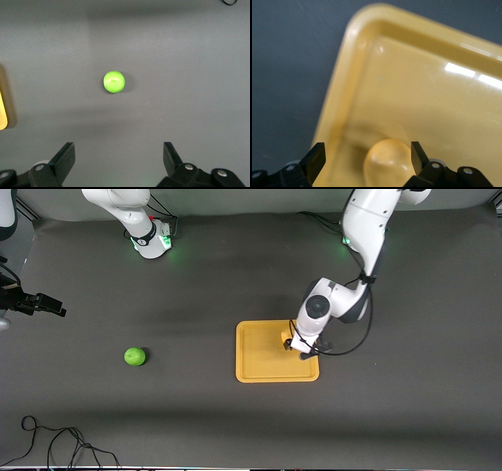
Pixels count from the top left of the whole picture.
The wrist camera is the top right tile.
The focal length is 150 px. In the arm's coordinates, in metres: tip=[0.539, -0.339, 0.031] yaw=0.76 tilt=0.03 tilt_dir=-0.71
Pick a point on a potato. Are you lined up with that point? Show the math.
Potato: pixel (386, 162)
Spot straight below the gripper: (370, 138)
Offset right in the image ≈ 0.020 m
Offset up in the image ≈ -0.024 m
Image right, in the arm's axes = (cos(yaw), sin(yaw)) = (cos(0.76), sin(0.76)) = (0.725, 0.689)
Image up, in the arm's axes = (-sin(yaw), cos(yaw)) = (-0.689, 0.725)
Move = offset right × image right + offset up × image up = 0.020 × (0.725, 0.689) + (-0.024) × (-0.689, 0.725) = (0.031, -0.004) m
New position = tip + move = (0.539, -0.339) + (0.031, -0.004) = (0.570, -0.343) m
Distance to move = √(0.031² + (-0.004)²) = 0.031 m
Lined up (within 0.02 m)? 0.031 ≥ 0.02, so no
